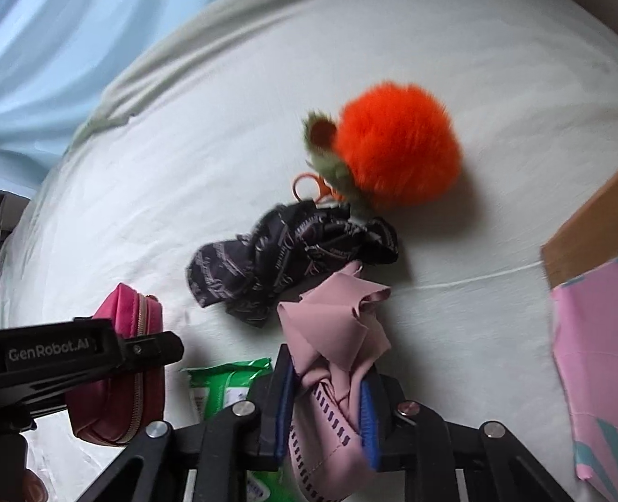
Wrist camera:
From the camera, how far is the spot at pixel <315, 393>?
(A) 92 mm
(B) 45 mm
A
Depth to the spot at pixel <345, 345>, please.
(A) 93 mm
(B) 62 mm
A
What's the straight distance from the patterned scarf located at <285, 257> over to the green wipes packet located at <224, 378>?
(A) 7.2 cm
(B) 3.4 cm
A
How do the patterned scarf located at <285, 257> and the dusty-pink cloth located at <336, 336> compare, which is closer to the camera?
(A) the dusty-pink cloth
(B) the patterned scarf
A
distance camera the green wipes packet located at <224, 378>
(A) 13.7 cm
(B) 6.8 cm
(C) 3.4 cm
A
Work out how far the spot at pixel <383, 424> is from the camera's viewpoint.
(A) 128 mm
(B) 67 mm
B
